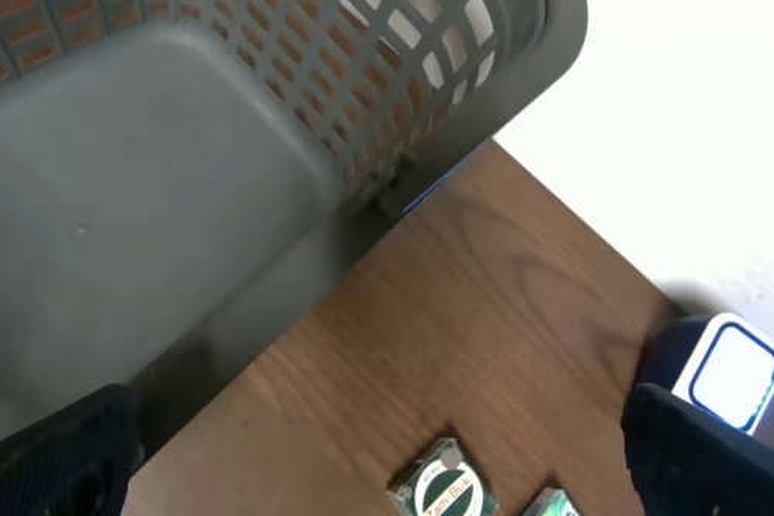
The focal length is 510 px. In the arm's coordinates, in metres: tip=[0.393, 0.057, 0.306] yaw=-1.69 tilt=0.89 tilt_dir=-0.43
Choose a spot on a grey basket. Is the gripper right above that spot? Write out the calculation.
Grey basket: at (225, 95)
Spot straight below the gripper: (220, 431)
Error right in the image ~ -0.030 m
Error up in the image ~ 0.255 m
Image right, in the arm's axes = (cos(yaw), sin(yaw)) = (cos(-1.69), sin(-1.69)) = (-0.119, -0.993)
Image up, in the arm's axes = (-sin(yaw), cos(yaw)) = (0.993, -0.119)
Move = error right * image right + error up * image up = -0.030 * (-0.119, -0.993) + 0.255 * (0.993, -0.119) = (0.257, -0.001) m
New position = tip + move = (0.393, 0.057) + (0.257, -0.001) = (0.650, 0.056) m
Length of the move = sqrt(0.257**2 + (-0.001)**2) = 0.257 m
Lined up (within 0.02 m)? 0.257 >= 0.02, so no
